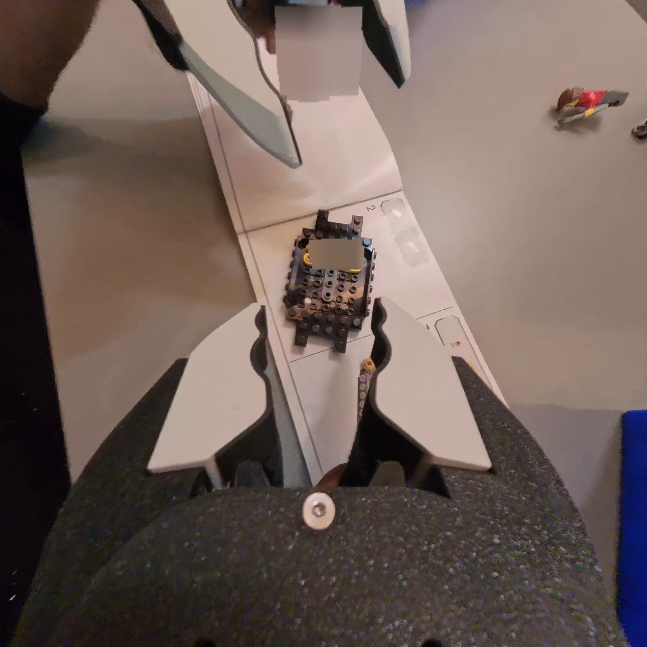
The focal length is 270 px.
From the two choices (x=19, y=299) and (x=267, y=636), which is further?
(x=19, y=299)

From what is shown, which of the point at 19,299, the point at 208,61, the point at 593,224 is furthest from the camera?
the point at 593,224

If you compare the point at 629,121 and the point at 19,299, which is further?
the point at 629,121

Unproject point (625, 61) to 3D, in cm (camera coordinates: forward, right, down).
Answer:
(24.6, 27.3, -23.8)

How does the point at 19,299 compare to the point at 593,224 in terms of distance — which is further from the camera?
the point at 593,224

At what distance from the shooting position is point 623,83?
0.785 ft

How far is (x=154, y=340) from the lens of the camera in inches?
6.95

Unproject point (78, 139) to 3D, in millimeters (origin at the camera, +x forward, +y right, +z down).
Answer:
(212, -192, -144)

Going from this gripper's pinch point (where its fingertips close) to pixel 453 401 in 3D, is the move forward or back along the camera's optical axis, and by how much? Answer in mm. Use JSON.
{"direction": "back", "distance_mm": 69}

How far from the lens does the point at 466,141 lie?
0.221 meters

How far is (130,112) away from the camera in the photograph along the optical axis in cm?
22.0

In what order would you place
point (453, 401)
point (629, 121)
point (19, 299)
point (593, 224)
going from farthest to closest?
point (629, 121) → point (593, 224) → point (19, 299) → point (453, 401)

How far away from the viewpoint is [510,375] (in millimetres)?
176

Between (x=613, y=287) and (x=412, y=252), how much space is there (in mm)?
144

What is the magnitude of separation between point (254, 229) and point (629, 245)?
10.89 inches

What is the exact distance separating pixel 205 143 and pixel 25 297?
0.551ft

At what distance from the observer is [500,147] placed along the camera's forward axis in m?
0.220

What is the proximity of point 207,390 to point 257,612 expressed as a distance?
5.2 cm

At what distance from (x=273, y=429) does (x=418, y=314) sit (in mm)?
139

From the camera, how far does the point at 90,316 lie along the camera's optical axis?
179 millimetres

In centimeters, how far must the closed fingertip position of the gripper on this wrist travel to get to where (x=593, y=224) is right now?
22.3

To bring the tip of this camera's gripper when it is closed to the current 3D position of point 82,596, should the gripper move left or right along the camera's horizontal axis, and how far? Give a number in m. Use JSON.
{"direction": "left", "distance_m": 0.035}

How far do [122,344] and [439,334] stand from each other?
0.208 m

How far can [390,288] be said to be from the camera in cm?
18.8

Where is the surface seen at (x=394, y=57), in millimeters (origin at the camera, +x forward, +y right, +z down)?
(121, 32, -119)

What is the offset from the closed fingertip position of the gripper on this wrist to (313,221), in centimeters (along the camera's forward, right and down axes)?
(5.5, -0.6, -6.5)

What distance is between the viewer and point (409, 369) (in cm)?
8.6
